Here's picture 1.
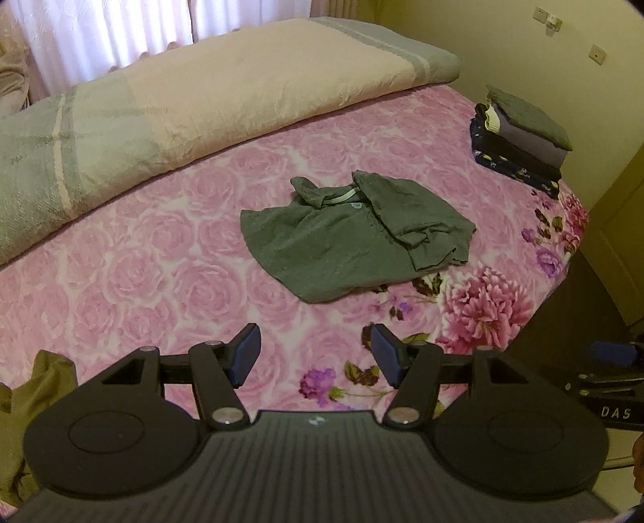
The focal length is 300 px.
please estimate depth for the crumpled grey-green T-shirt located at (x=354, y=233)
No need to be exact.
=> 57 centimeters.
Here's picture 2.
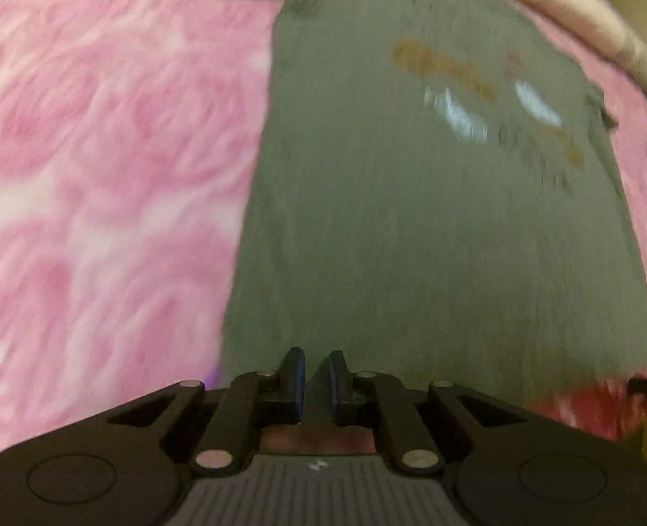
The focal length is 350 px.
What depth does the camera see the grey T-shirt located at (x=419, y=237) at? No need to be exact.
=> Approximately 21 centimeters.
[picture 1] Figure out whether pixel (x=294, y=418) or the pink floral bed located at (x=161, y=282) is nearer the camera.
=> pixel (x=294, y=418)
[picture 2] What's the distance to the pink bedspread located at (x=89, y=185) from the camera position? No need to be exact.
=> The pink bedspread located at (x=89, y=185) sits about 17 centimeters away.
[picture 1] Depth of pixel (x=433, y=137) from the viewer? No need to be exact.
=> Around 79 centimeters.
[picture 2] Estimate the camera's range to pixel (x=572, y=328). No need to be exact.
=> 24 centimeters from the camera.
